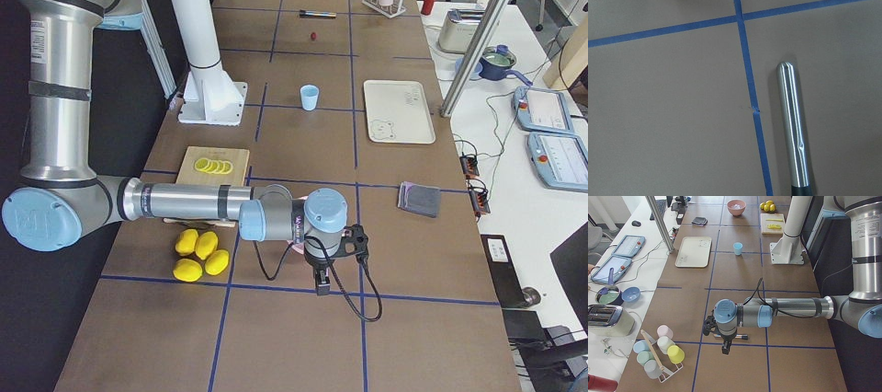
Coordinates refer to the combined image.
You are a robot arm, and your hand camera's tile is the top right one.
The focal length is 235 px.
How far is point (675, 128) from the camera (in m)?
0.346
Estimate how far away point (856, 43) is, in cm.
34.2
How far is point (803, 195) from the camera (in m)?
0.328
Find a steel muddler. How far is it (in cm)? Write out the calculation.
Position in the image: (795, 140)
Endpoints: (785, 138), (805, 136)
Size in pixels = √((805 - 785)² + (138 - 136)²) = 20 px
Real size ≈ 2.7 cm
Distance = focal length × real size / size in pixels = 235 × 2.7 / 20 = 31.7 cm
